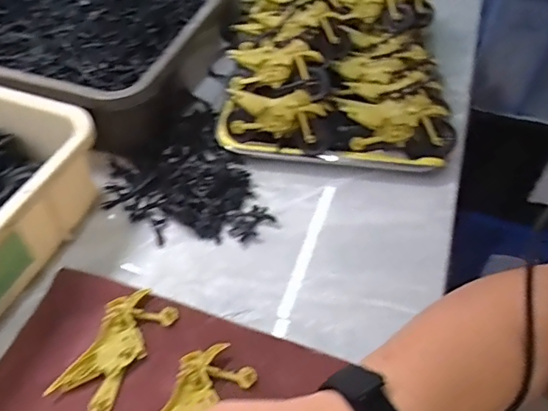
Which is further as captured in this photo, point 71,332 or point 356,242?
point 356,242

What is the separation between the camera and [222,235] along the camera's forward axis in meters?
0.49

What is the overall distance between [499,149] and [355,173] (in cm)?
40.2

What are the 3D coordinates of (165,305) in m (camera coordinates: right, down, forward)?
(-0.095, 0.086, 0.432)

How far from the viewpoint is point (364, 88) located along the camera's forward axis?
56.9 cm

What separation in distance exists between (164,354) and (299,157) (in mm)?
251

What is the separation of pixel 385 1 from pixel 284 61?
0.18 m

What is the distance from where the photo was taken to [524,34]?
63.9 cm

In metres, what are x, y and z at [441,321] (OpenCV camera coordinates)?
(0.102, 0.071, 0.310)

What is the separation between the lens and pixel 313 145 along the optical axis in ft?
1.73

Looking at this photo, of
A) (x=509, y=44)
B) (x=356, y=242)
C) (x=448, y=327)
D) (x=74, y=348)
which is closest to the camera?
(x=448, y=327)

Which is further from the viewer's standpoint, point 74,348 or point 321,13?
point 321,13

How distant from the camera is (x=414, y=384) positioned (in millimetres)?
277

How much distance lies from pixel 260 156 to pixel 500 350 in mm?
320

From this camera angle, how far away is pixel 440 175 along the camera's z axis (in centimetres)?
53.3

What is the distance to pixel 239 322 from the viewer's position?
1.416 ft

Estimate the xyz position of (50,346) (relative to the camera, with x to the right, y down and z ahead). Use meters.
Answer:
(-0.183, 0.115, 0.404)

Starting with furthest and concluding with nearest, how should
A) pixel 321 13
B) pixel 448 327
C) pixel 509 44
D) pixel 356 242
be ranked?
pixel 509 44 > pixel 321 13 > pixel 356 242 > pixel 448 327

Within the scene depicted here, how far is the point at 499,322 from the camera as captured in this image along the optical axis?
31.0 centimetres

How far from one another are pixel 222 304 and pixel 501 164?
23.28 inches

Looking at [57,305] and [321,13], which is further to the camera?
[321,13]

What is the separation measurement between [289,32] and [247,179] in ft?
0.60

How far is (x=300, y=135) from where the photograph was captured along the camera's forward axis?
1.733 ft
